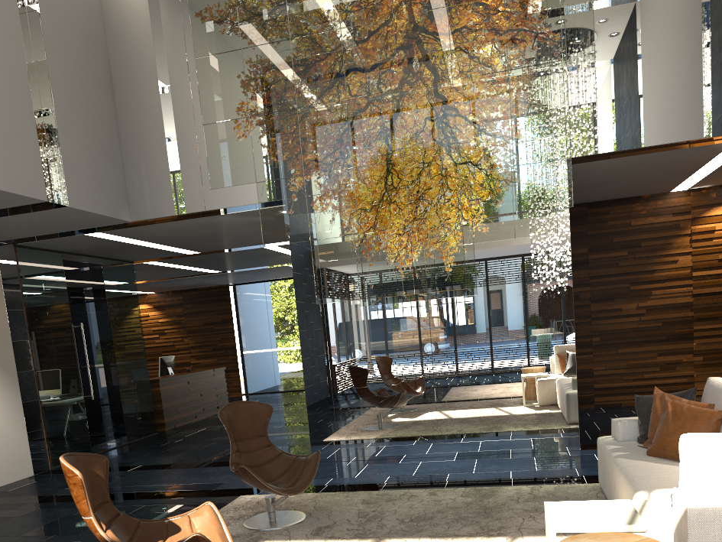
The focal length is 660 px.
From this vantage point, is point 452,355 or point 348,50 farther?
point 452,355

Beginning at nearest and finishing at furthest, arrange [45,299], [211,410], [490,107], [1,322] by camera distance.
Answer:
[490,107] → [1,322] → [45,299] → [211,410]

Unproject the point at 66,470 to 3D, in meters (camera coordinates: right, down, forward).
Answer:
(-1.40, 0.93, 2.98)

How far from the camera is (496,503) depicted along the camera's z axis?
15.5 feet

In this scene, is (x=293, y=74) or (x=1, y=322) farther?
(x=1, y=322)

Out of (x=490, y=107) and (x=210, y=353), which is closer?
(x=490, y=107)

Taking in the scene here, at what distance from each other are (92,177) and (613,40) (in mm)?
5121

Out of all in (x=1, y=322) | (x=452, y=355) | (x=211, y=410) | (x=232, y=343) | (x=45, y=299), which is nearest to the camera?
(x=452, y=355)

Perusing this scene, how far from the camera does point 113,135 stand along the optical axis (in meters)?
7.55

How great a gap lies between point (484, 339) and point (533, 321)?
51 centimetres

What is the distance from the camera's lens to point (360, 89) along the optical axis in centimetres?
613

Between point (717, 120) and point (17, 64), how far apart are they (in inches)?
243

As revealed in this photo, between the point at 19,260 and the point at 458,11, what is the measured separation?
5.81 m

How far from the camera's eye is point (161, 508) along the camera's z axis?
5.49 metres

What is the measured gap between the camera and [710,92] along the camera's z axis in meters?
6.38

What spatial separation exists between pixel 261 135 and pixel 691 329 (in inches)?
246

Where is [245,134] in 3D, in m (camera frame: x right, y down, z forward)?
(-1.03, -1.18, 6.34)

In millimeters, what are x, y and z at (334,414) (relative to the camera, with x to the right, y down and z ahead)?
(-287, 1521, 6938)

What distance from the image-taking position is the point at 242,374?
16.7 metres

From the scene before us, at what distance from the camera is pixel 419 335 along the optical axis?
22.3ft

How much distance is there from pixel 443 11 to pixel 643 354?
5.44 metres

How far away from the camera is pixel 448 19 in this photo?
600 centimetres

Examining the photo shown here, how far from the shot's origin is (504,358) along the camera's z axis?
6597mm
